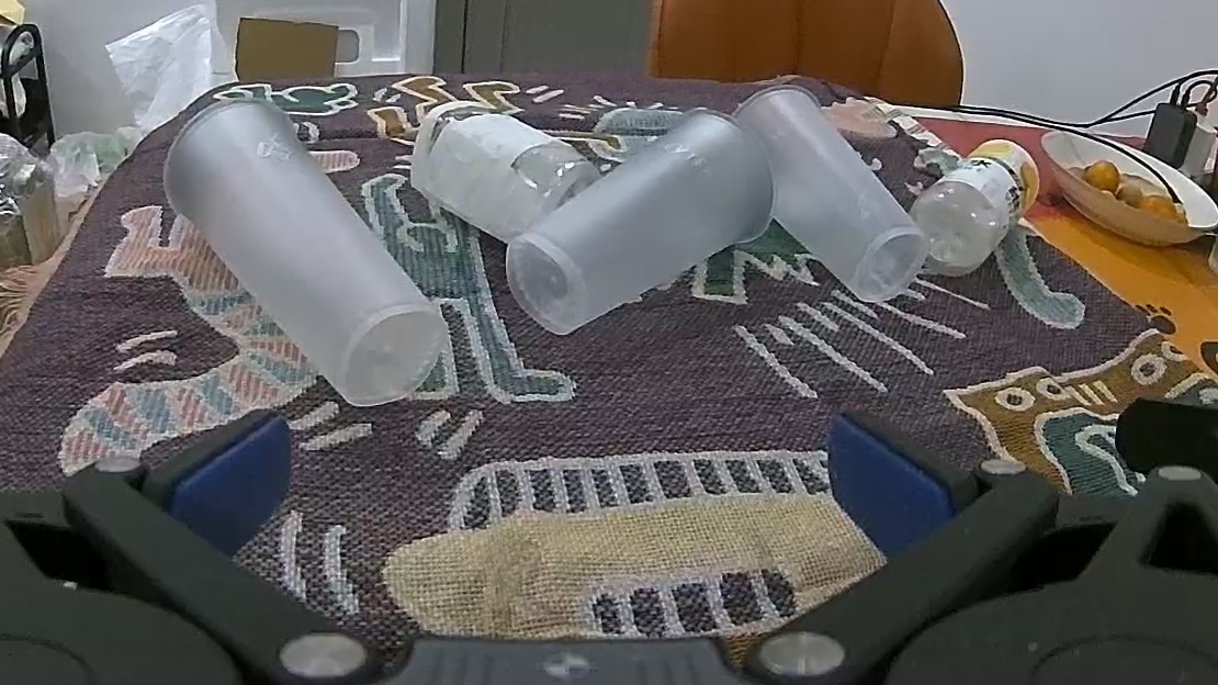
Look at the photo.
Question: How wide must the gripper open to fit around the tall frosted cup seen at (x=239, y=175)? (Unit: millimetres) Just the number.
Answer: 63

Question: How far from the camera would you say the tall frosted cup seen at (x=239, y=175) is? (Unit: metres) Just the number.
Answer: 0.385

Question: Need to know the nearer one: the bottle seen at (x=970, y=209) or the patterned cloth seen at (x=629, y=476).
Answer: patterned cloth

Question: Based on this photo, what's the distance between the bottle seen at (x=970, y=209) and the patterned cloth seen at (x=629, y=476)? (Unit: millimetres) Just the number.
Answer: 297

